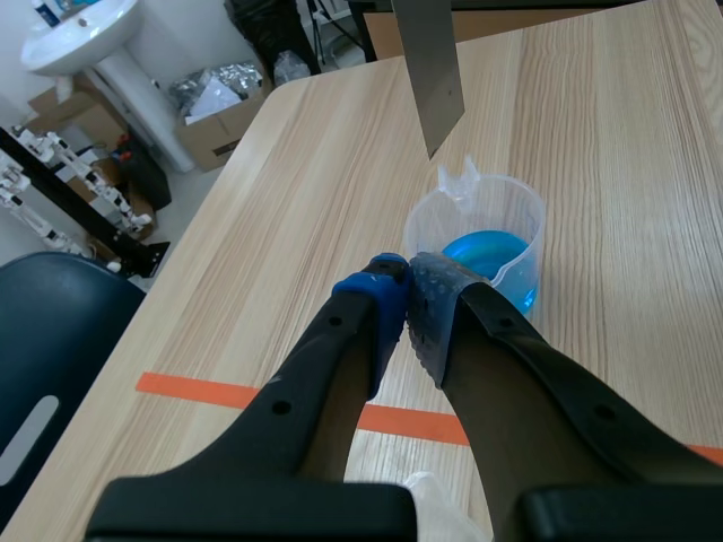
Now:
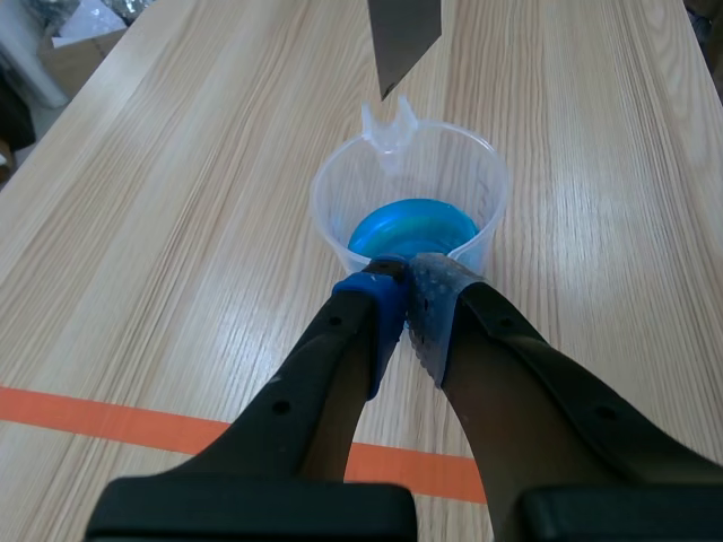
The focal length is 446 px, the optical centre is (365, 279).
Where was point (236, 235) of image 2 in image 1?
[347, 267]
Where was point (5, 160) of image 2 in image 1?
[150, 219]
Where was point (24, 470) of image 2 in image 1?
[211, 433]
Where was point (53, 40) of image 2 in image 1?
[186, 119]
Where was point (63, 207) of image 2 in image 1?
[221, 252]
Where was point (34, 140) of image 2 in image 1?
[170, 200]
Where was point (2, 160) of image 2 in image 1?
[149, 220]
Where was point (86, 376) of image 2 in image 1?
[246, 371]
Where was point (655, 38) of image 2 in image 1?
[701, 76]
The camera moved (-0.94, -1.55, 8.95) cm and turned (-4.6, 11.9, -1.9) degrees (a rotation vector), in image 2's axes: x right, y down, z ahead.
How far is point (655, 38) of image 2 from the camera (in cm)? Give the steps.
In image 1: (701, 76)
Lens distortion: small
With the camera's turn undone = (701, 76) rotated by (4.6, -11.9, 1.9) degrees = (589, 68)
Shift in x = 589 - 655 = -66 px
Pixels from centre = 589 - 365 = 224 px
Depth = (focal length * move right - pixels from centre * move ahead) / shift = (446 * (-0.94) - 224 * 8.95) / (-66) = (-419.24 - 2004.8) / (-66) = -2424.04 / (-66) = 36.7 cm
